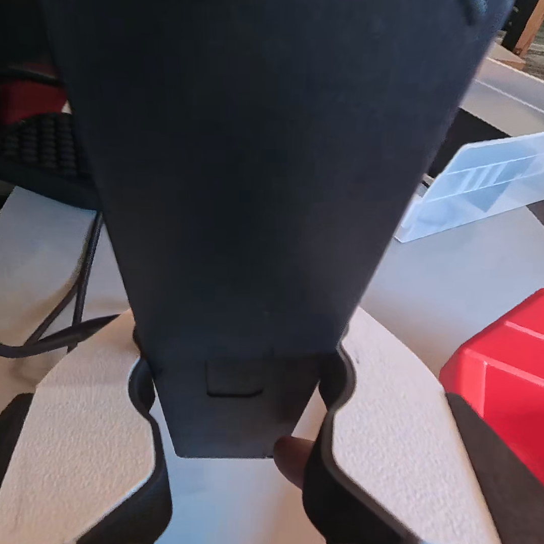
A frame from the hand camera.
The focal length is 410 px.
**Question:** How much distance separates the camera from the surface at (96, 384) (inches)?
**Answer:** About 3.4 inches.

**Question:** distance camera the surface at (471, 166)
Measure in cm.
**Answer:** About 37.5 centimeters.

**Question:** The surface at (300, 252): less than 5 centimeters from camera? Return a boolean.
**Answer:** False

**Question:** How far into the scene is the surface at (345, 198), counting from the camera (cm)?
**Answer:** About 6.5 centimeters.

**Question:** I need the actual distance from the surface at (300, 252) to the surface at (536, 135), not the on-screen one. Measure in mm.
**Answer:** About 409 millimeters.

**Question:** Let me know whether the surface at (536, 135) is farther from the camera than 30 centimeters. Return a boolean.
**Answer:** True

